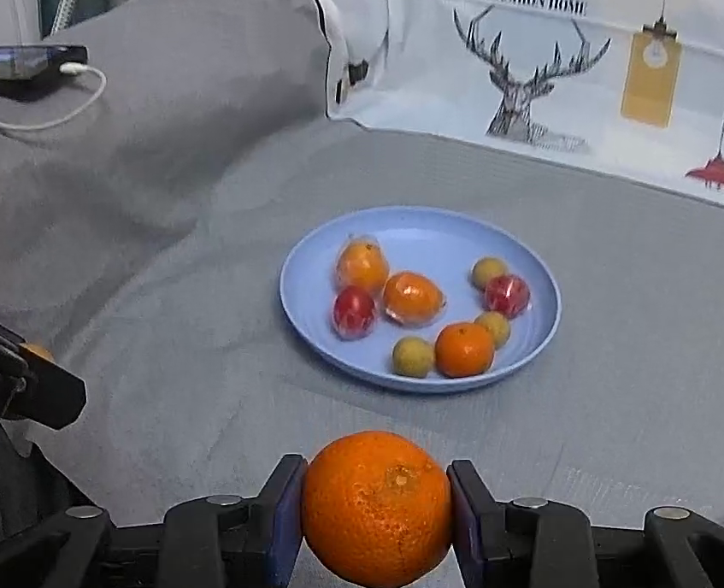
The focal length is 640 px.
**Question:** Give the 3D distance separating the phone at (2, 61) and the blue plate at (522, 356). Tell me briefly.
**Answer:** Close to 43.8 cm.

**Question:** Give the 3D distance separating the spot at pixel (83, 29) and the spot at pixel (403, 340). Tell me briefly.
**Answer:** Close to 38.0 cm.

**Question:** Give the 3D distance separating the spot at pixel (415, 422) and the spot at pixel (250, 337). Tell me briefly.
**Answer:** Close to 13.0 cm.

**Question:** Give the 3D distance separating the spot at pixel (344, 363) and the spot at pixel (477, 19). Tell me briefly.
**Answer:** Close to 53.0 cm.

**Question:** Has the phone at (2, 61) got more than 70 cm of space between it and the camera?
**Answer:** no

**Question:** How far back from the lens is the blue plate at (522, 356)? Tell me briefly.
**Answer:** That's 40.8 cm.

